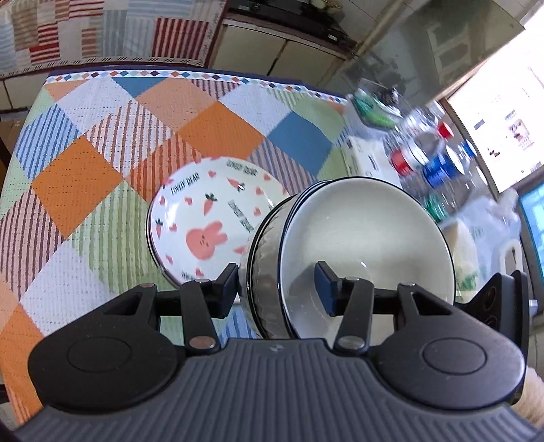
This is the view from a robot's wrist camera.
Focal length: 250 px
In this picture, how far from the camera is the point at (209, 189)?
About 0.347 m
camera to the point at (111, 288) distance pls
About 0.259 m
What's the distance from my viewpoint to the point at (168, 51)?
About 0.984 m
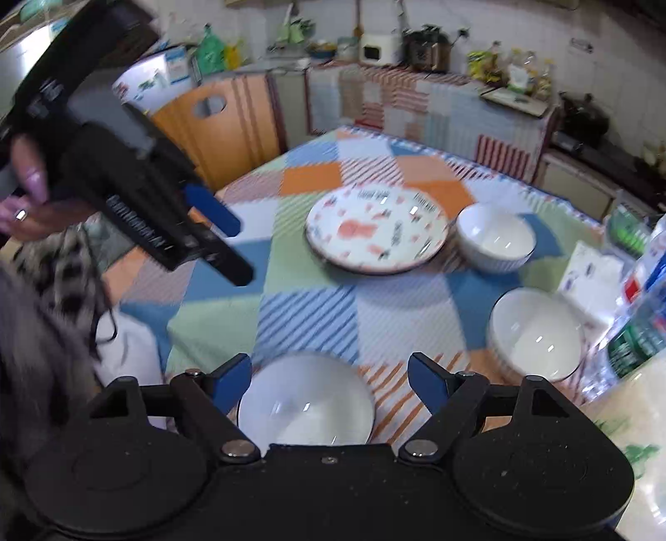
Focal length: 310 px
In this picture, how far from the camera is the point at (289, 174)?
About 0.625 m
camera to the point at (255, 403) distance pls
About 0.267 m
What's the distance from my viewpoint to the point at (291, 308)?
About 0.394 m
